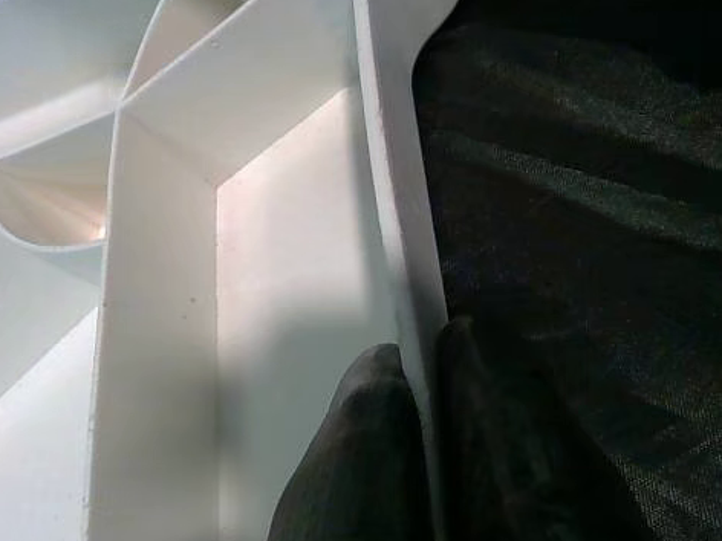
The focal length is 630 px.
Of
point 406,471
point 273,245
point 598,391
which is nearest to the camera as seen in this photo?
point 406,471

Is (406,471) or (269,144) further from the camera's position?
(269,144)

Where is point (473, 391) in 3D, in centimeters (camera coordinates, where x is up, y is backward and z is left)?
(-1.5, -7.5, -1.4)

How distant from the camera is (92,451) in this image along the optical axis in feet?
0.334

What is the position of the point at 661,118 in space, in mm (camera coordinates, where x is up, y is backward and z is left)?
(28, -114, -55)

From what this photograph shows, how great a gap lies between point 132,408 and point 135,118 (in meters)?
0.069

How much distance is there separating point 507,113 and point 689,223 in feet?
0.144

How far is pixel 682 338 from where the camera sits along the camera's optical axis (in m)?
0.098

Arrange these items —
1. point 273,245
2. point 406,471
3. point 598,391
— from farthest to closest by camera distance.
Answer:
1. point 273,245
2. point 598,391
3. point 406,471

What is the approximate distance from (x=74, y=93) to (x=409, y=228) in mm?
159

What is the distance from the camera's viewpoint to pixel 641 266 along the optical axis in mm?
106

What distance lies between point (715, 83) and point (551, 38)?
3.4 centimetres

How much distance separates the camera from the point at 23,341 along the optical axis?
0.554 feet

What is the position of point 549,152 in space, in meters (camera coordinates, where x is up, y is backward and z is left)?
(0.023, -0.121, -0.037)

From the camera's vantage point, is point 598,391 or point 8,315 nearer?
point 598,391

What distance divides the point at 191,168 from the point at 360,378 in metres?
0.096

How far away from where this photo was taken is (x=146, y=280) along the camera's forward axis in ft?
0.428

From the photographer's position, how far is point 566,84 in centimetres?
12.5

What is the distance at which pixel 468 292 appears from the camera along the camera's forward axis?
12.6 centimetres

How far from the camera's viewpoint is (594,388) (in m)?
0.101

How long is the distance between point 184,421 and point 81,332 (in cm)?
6.3

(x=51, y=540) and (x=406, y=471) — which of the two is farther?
(x=51, y=540)

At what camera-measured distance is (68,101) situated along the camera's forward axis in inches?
8.09
